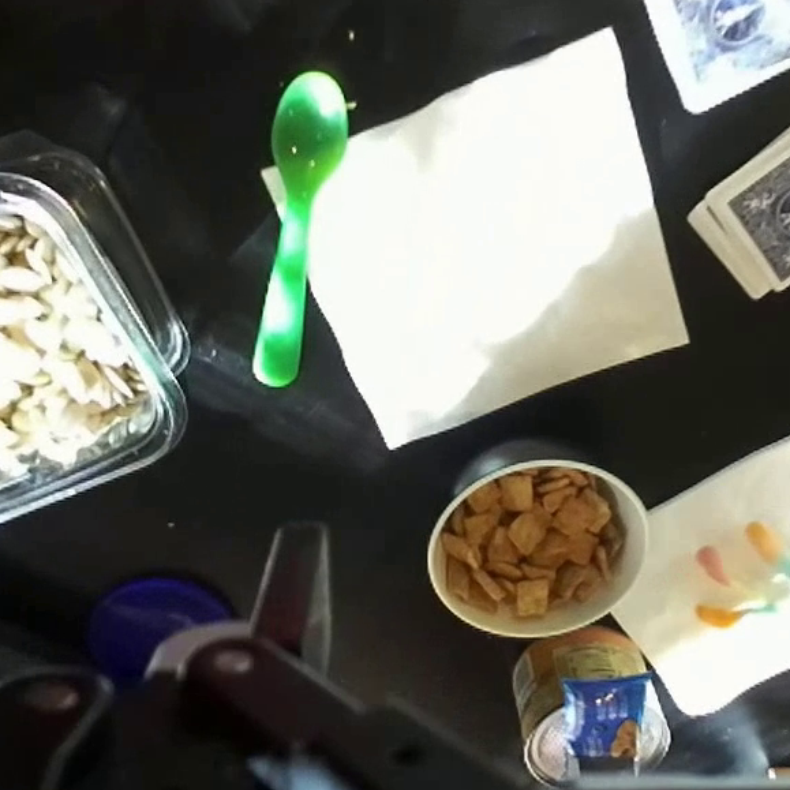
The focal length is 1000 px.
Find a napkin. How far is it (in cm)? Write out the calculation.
Position in the image: (489, 254)
Endpoints: (318, 303), (650, 184)
Size in the image = √((650 − 318)² + (303 − 184)²) = 353 px
Physical size ≈ 16.7 cm
Distance from the camera = focal length × physical size / size in the image = 1000 × 16.7 / 353 = 47.3 cm
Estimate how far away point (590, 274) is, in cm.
49.0
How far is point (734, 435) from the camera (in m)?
0.55
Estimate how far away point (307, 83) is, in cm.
42.7
